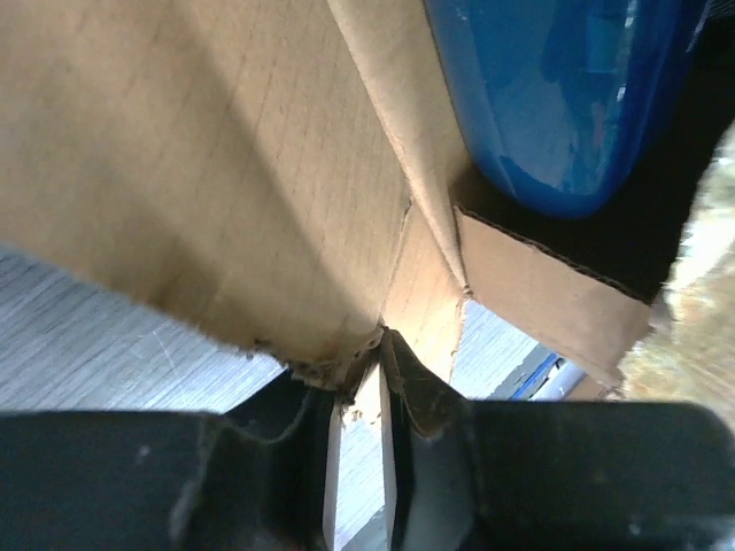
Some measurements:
Distance from the spot at (142, 383) to the spot at (426, 129)?
A) 3.2 inches
B) 4.5 inches
B)

Taking 10 inches as the threshold, is the spot at (218, 387) beyond it from the camera?
A) No
B) Yes
A)

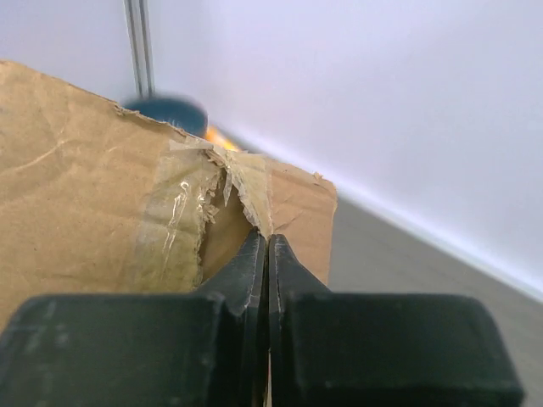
Distance from the spot at (506, 26) to the spot at (134, 192)?
A) 26.7 inches
B) 10.8 inches
C) 6.9 inches
D) 17.0 inches
D)

Taking 3.4 inches as the threshold, is the spot at (105, 260) beyond it from the camera?
A) No
B) Yes
B)

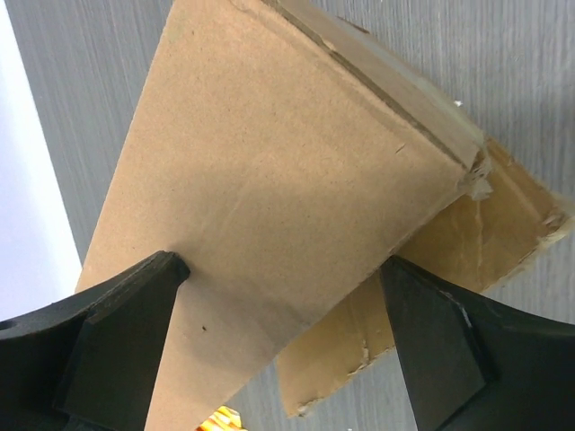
Distance from the spot at (207, 230) to the spot at (264, 167)?
A) 1.5 inches
B) 0.8 inches
A)

Taking 12 inches as the threshold, is the spot at (22, 182) beyond it from the camera?
A) No
B) Yes
B)

